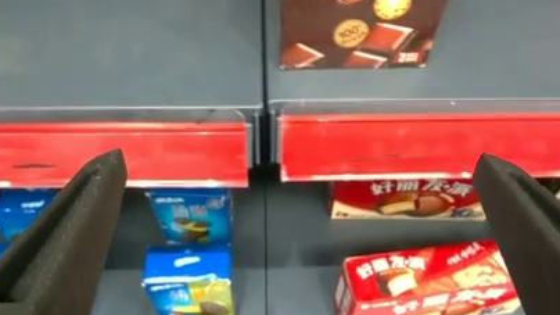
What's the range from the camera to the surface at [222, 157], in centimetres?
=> around 26 centimetres
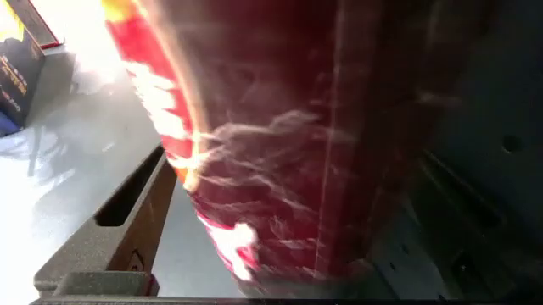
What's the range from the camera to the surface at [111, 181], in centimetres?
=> around 24 centimetres
